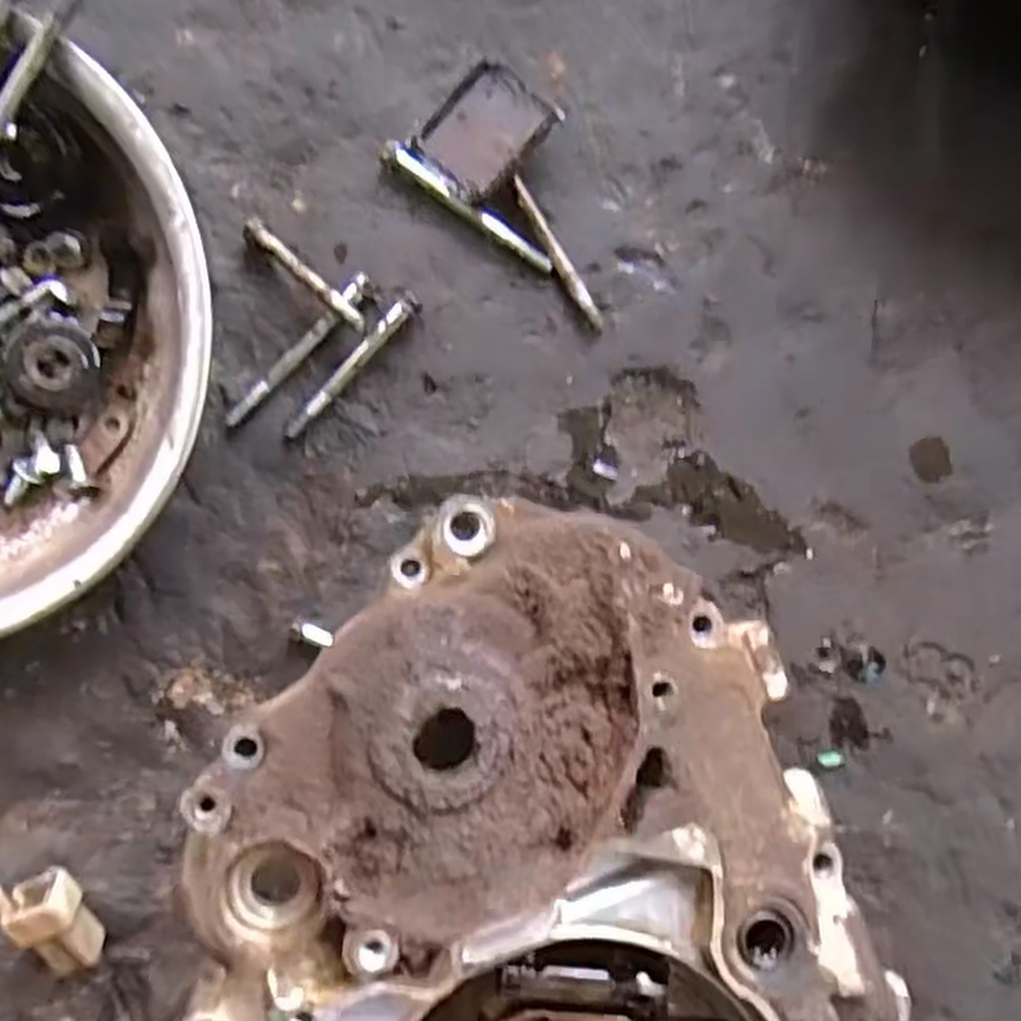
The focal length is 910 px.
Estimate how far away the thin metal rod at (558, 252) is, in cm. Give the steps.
Edge pixels: (513, 177), (600, 331)
Physical span ≈ 6.1 cm
Span in pixels = √((600 - 513)² + (331 - 177)²) = 177 px
Distance = focal length × physical span / span in pixels = 910 × 6.1 / 177 = 31.4 cm
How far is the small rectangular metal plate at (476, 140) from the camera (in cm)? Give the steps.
Edge pixels: (524, 81), (442, 176)
Physical span ≈ 4.3 cm
Span in pixels = √((524 - 442)² + (176 - 81)²) = 125 px
Distance = focal length × physical span / span in pixels = 910 × 4.3 / 125 = 31.3 cm
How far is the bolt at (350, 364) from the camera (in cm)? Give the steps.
Edge pixels: (414, 297), (288, 441)
Physical span ≈ 6.7 cm
Span in pixels = √((414 - 288)² + (441 - 297)²) = 191 px
Distance = focal length × physical span / span in pixels = 910 × 6.7 / 191 = 31.9 cm
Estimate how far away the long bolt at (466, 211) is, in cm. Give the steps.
Edge pixels: (385, 145), (551, 274)
Physical span ≈ 7.2 cm
Span in pixels = √((551 - 385)² + (274 - 145)²) = 210 px
Distance = focal length × physical span / span in pixels = 910 × 7.2 / 210 = 31.2 cm
